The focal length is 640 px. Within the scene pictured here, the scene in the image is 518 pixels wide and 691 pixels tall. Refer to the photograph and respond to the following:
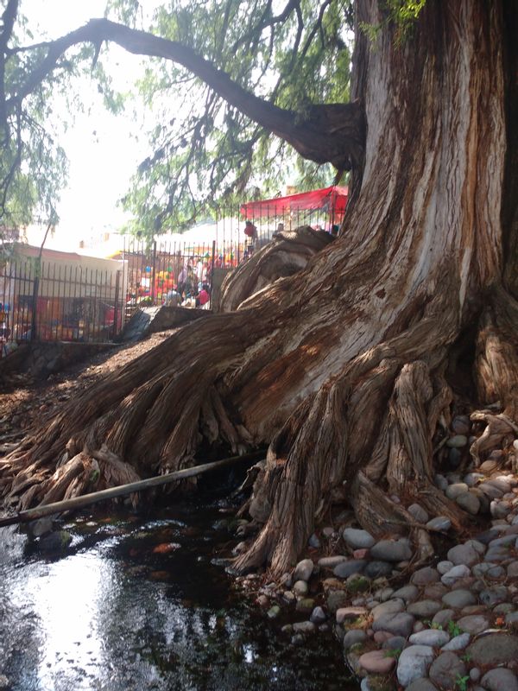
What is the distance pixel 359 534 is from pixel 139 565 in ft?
5.12

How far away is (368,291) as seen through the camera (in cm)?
684

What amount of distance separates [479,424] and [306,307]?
2.40m

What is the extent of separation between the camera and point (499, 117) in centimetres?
694

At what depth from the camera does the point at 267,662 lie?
3.22 meters

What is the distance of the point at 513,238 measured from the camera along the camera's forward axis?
22.5 feet

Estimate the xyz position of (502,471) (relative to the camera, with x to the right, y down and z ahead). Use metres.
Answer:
(1.77, 0.91, 4.65)

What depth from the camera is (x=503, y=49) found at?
711cm

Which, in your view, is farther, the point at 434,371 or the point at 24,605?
the point at 434,371

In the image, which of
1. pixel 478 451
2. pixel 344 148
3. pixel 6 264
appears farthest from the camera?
pixel 6 264

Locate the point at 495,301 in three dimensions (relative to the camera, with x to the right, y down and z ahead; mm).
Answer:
(2357, -442, 6379)

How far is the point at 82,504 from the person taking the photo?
16.4ft

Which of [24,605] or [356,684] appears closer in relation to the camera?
[356,684]

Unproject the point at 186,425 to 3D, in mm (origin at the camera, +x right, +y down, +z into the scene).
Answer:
(-717, 785, 6301)

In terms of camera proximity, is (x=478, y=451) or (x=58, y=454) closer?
(x=478, y=451)

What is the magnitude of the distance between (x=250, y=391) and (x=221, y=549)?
2.16 meters

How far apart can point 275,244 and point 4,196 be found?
388 cm

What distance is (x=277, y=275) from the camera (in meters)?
8.34

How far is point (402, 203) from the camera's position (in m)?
7.12

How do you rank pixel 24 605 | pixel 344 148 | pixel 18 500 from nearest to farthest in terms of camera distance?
1. pixel 24 605
2. pixel 18 500
3. pixel 344 148

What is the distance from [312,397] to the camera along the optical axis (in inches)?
210

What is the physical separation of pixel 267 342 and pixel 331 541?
2866 mm

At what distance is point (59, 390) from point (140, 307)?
15.6 feet
